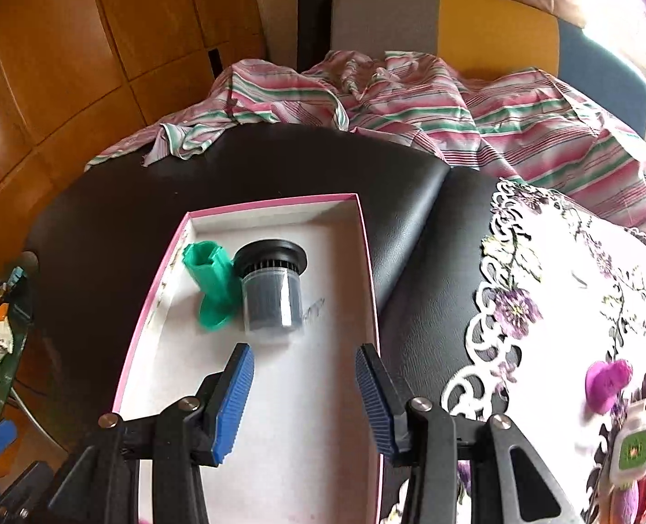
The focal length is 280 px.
Input: Who's closer to the camera, the spot at (x=149, y=264) or the spot at (x=500, y=272)?
Output: The spot at (x=500, y=272)
Input: Which lies at the greater depth: the spot at (x=172, y=163) or the spot at (x=505, y=389)?
Output: The spot at (x=172, y=163)
Input: how much further back is the spot at (x=483, y=137) compared to the spot at (x=111, y=327)
In m, please.
Output: About 0.231 m
Input: Depth reading at the spot at (x=519, y=191) in m?
Output: About 0.309 m
Input: Quick check: how far is the spot at (x=172, y=163) from the spot at (x=519, y=191) in m?
Output: About 0.582 m
Input: If I drew a straight line from the spot at (x=149, y=264) to the spot at (x=505, y=389), how long would it be in m?
Output: About 0.382 m
